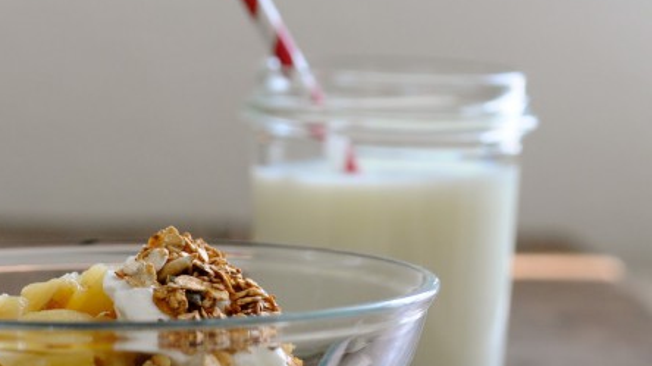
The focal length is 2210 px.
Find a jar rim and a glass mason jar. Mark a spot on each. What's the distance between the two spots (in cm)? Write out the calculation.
Jar rim: at (394, 97), depth ≈ 70.1 cm
Glass mason jar: at (406, 196), depth ≈ 68.1 cm
Offset in the image plane ≈ 3.3 cm
Depth offset = 70.1 - 68.1 = 2.0 cm
Straight-line distance = √(offset in the image plane² + depth offset²) = √(3.3² + 2.0²) = 3.9 cm
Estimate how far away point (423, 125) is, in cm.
68.9
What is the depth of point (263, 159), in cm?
71.6
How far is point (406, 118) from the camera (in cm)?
68.8
